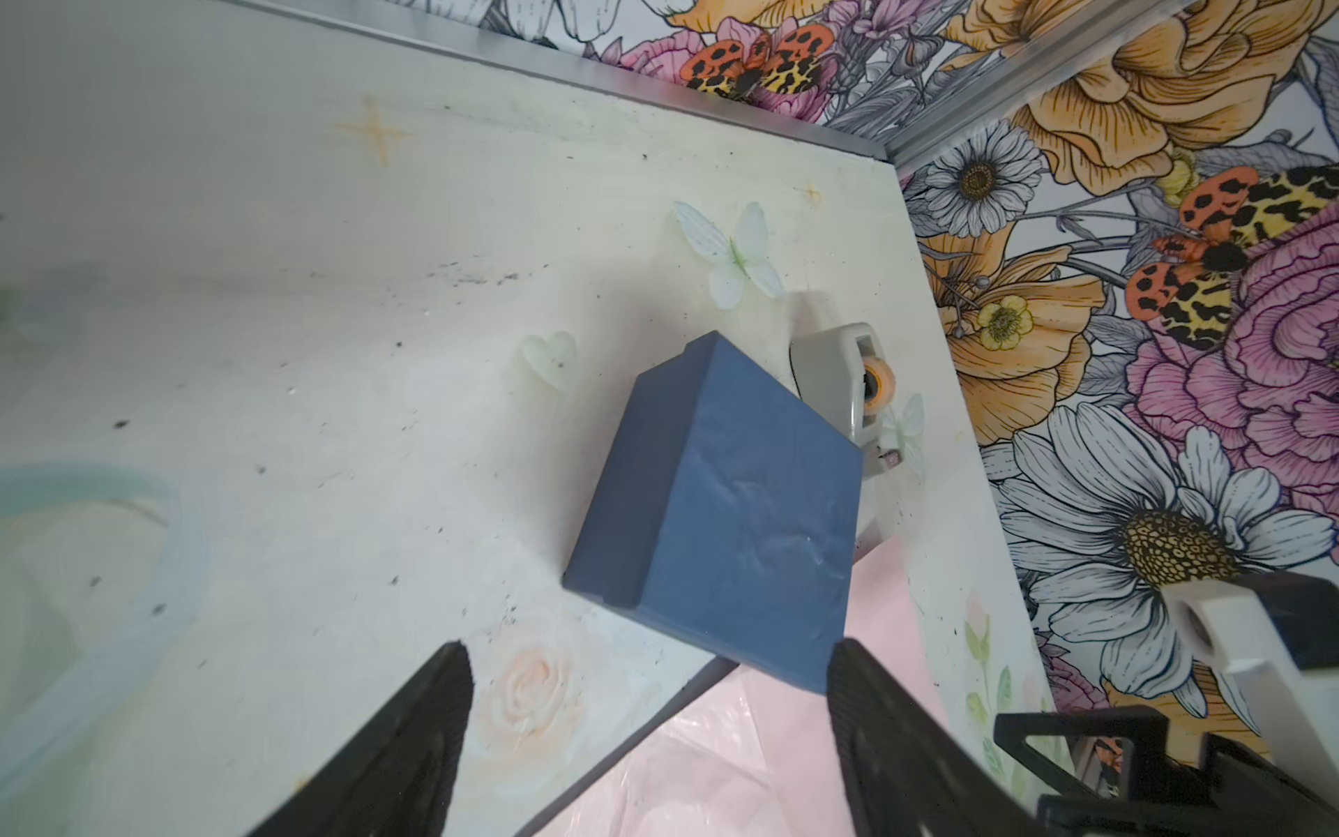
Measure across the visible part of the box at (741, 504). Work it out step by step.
Actual span ≈ 13.2 cm
Edges: (690, 644), (785, 388)
Span in pixels = √((785 - 690)² + (644 - 388)²) = 273 px
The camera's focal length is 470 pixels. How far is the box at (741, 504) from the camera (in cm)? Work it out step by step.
Distance = focal length × actual span / span in pixels = 470 × 13.2 / 273 = 22.7 cm
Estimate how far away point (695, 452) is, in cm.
21.6
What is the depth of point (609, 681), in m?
0.25
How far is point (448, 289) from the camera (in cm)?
24.4
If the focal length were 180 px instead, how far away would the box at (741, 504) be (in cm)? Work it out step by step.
Distance = focal length × actual span / span in pixels = 180 × 13.2 / 273 = 8.7 cm
